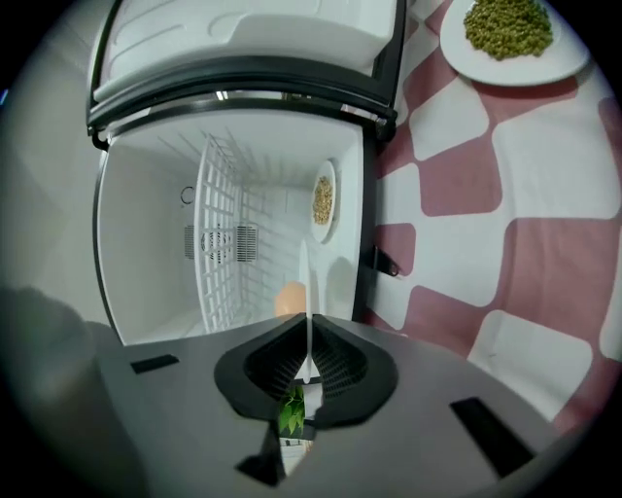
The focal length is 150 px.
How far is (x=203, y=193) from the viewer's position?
0.180m

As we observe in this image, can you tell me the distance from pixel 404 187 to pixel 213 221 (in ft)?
0.961

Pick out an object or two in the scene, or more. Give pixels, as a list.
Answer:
- back plate (330, 174)

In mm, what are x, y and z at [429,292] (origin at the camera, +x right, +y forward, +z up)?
(121, 125, -48)

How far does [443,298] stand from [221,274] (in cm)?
34.0

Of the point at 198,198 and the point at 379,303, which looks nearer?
the point at 198,198

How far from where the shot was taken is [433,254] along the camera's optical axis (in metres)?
0.123

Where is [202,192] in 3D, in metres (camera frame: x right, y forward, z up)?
(-0.153, 0.174, 0.076)

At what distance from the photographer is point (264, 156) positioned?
0.775 feet

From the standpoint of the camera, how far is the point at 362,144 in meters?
0.169

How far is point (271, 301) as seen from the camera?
37.5 cm

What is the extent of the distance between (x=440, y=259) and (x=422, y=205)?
0.061 metres

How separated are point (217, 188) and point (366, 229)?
0.248 m

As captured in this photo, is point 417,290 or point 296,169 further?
point 296,169

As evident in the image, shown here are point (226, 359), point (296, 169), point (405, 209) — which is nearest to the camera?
point (226, 359)

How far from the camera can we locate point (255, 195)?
0.343 meters

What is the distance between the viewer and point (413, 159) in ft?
0.461

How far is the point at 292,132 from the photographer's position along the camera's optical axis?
17.7cm
